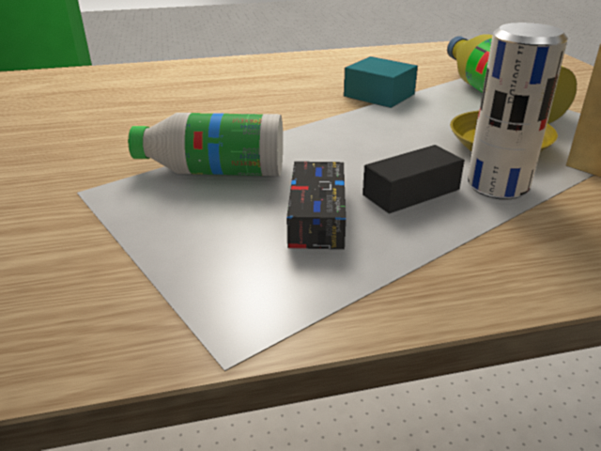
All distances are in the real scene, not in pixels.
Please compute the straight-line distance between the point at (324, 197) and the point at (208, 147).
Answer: About 122 millimeters
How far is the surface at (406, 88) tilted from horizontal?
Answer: About 90°
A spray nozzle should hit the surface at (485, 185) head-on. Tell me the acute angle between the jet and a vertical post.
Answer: About 90°
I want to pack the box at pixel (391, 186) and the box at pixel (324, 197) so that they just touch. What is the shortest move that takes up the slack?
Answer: About 16 millimeters
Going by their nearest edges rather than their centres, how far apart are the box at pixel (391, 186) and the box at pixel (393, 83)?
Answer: About 167 millimeters
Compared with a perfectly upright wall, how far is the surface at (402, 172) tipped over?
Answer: About 89°
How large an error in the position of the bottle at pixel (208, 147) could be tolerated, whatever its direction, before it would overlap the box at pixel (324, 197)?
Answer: About 15 millimeters
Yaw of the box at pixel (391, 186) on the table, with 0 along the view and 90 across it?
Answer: About 60°
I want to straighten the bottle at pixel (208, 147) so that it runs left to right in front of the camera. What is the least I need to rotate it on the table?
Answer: About 4°
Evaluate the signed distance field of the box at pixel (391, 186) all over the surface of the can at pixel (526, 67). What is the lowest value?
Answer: About 9 millimeters
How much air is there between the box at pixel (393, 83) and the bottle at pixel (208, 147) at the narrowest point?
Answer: About 182 millimeters
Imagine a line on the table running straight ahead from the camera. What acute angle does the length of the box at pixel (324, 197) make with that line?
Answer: About 3°
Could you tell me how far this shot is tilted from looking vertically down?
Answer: About 57°
